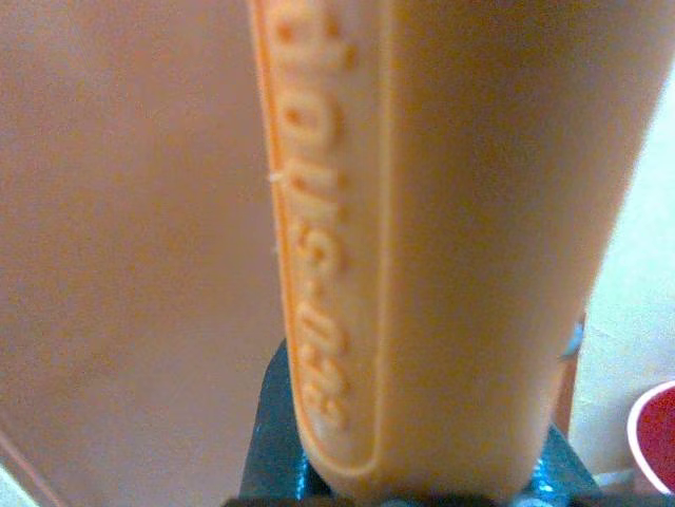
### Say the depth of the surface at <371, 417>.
Roughly 61 millimetres

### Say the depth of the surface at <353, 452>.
Roughly 65 millimetres

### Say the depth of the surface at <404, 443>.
Roughly 61 millimetres

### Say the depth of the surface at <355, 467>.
Roughly 66 millimetres

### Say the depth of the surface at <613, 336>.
Roughly 694 millimetres

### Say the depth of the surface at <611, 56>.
Roughly 40 millimetres

